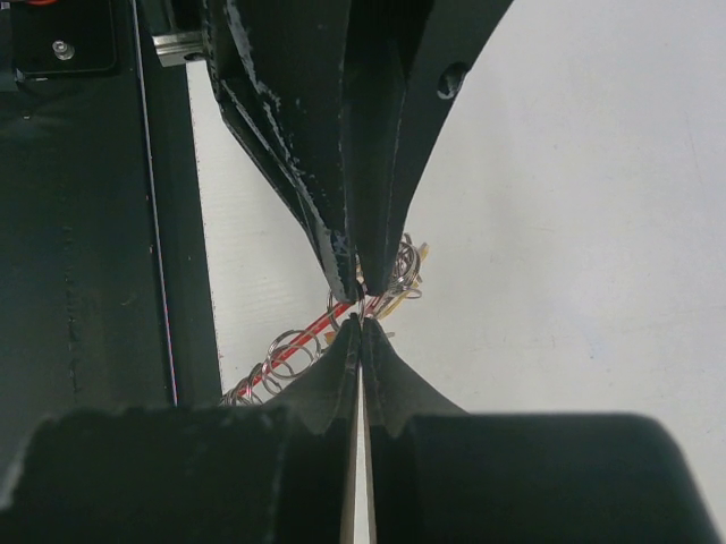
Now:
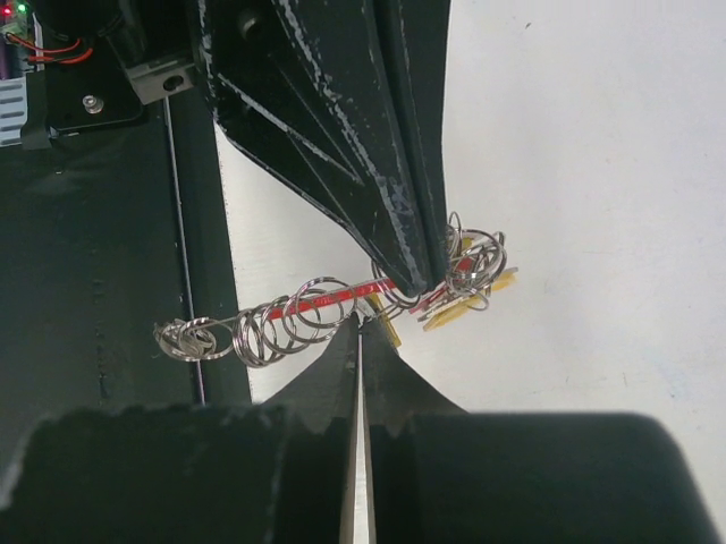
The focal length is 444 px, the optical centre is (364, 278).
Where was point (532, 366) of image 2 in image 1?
[475, 327]
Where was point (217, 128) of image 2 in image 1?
[190, 86]
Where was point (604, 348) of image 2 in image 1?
[538, 313]
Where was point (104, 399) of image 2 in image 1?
[73, 342]
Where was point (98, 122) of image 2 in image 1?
[68, 69]
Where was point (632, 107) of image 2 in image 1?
[580, 98]
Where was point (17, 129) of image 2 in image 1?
out of view
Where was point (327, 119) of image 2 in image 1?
moved
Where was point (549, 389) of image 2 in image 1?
[488, 347]
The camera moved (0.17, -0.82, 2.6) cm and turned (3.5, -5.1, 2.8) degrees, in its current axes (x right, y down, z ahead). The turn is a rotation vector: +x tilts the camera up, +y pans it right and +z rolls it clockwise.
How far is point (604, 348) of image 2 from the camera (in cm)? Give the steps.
Match in image 1: (538, 313)
Lens distortion: small
Without the rotation = (538, 313) rotated by (-3.5, 5.1, -2.8) degrees = (589, 332)
Parallax in y = 332 - 348 = -16 px
Pixels from centre = 332 - 278 = 54 px
Depth = (focal length × move down - pixels from centre × move ahead) / parallax = (444 × (-0.82) - 54 × 2.6) / (-16) = (-364.08 - 140.4) / (-16) = -504.48 / (-16) = 31.5 cm
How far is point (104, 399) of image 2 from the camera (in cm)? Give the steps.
Match in image 1: (73, 342)
Lens distortion: small
Without the rotation = (73, 342) rotated by (-3.5, 5.1, -2.8) degrees = (128, 379)
Parallax in x = 128 - 104 = 24 px
Pixels from centre = 128 - 364 = -236 px
Depth = (focal length × move right - pixels from centre × move ahead) / parallax = (444 × 0.17 - (-236) × 2.6) / 24 = (75.48 - (-613.6)) / 24 = 689.08 / 24 = 28.7 cm
